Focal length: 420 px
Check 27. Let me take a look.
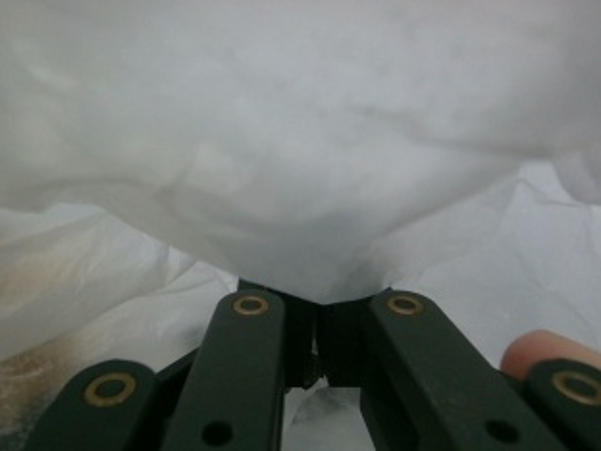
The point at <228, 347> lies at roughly 0.06 m from the camera.
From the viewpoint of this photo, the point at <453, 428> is 0.05 m away.
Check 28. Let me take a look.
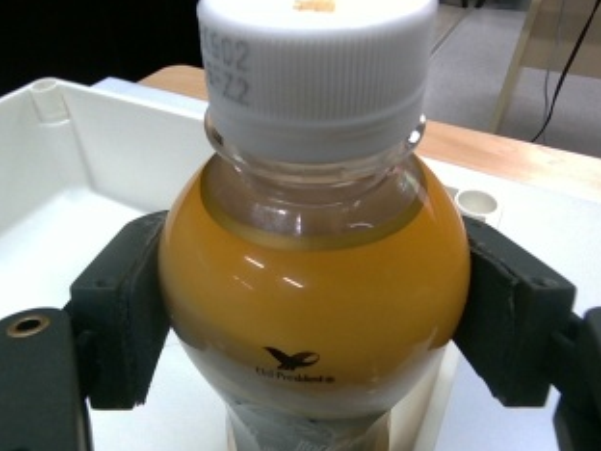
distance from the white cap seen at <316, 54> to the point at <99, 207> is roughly 0.29 m
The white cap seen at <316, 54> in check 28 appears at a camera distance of 0.05 m.
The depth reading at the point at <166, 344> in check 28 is 0.22 m.
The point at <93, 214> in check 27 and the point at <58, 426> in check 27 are 0.13 m apart.
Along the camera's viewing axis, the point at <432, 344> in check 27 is 0.07 m out.
